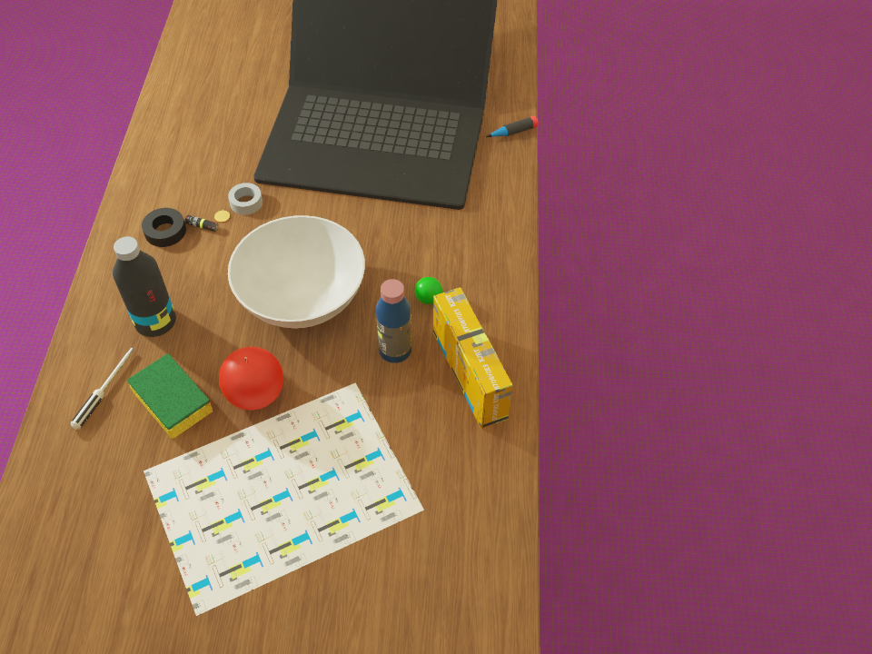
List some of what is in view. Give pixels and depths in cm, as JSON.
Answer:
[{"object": "bowl", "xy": [296, 271], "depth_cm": 140.0}]

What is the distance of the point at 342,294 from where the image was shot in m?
1.36

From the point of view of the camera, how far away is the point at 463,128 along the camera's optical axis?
1.57 metres

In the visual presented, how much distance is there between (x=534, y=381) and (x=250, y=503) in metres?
0.41

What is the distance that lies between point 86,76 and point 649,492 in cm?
197.1

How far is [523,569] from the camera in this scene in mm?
1141

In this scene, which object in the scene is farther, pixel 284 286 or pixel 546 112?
pixel 546 112

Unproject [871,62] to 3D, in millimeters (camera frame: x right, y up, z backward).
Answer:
(1297, 788, -2820)

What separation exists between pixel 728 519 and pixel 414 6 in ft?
3.92

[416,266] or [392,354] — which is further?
[416,266]

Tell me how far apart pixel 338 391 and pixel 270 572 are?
10.41 inches

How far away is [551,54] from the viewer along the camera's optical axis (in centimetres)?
283.1

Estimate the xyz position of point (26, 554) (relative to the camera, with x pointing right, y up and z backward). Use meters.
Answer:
(-0.496, -0.276, -1.148)

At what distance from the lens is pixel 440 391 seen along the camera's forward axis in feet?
4.22

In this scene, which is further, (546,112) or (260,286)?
(546,112)

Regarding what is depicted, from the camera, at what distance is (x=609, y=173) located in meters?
2.54

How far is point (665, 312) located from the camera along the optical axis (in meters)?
2.27

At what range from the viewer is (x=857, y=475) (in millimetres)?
2025
